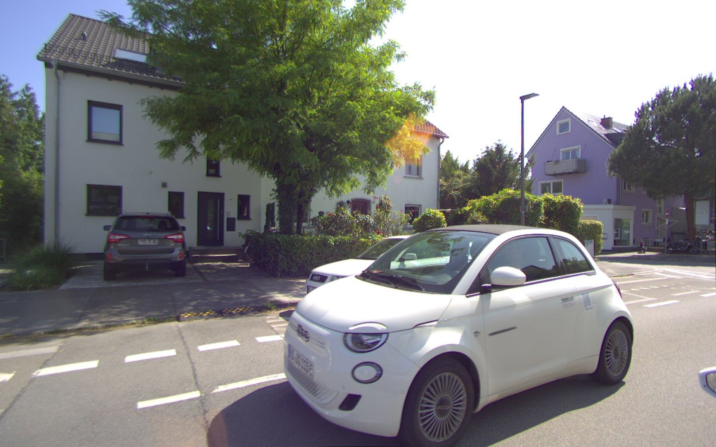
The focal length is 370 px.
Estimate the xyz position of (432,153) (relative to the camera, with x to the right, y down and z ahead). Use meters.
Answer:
(4.11, -4.02, 21.13)

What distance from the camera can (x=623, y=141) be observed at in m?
27.0

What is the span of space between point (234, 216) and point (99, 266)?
21.5 ft

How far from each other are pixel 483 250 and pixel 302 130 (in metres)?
6.09

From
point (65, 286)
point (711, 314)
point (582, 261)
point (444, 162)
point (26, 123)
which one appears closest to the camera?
point (582, 261)

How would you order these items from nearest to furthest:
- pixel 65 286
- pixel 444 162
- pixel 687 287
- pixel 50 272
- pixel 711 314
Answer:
1. pixel 711 314
2. pixel 65 286
3. pixel 50 272
4. pixel 687 287
5. pixel 444 162

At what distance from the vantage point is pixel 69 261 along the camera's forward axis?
9.93 metres

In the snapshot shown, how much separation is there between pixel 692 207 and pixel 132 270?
34691 millimetres

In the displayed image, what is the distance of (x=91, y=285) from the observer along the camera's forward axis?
24.4 ft

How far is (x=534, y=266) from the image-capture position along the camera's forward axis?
3.03 metres

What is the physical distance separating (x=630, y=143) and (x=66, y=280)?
107ft

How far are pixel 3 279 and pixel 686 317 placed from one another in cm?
1270

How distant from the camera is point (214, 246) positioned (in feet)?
44.7

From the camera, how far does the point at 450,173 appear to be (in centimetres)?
2243

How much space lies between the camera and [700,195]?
91.8 feet

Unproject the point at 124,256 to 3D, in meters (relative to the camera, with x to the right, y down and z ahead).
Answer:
(-5.65, 0.70, 8.80)

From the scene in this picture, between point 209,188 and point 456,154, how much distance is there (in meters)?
16.5

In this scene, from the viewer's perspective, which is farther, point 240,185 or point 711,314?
point 240,185

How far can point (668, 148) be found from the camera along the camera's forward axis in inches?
960

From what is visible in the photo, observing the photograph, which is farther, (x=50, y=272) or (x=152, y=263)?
(x=152, y=263)

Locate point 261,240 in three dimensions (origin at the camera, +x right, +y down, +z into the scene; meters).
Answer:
(-2.91, 0.42, 10.81)

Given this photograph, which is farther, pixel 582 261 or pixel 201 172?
pixel 201 172

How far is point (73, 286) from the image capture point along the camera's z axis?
7.32m
